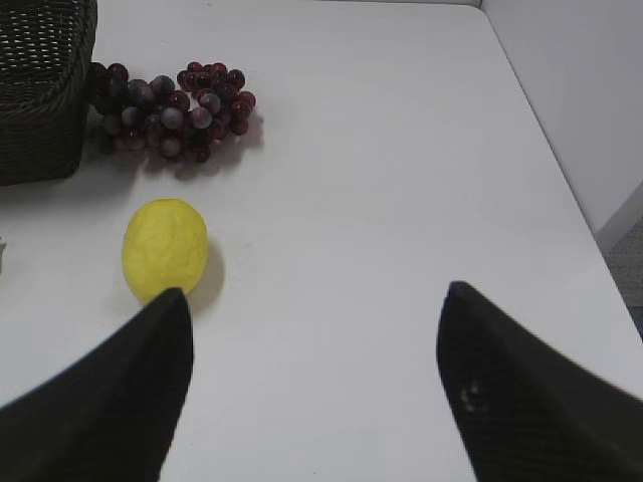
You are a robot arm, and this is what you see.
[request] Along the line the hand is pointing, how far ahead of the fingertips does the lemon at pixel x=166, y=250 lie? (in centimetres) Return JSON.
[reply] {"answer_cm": 21.3}
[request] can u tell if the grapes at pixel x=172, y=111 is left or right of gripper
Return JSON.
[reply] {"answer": "left"}
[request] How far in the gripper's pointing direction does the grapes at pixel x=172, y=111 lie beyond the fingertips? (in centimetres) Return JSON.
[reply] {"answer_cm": 33.3}
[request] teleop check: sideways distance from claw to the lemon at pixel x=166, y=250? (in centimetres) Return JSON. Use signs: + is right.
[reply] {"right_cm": -10.4}
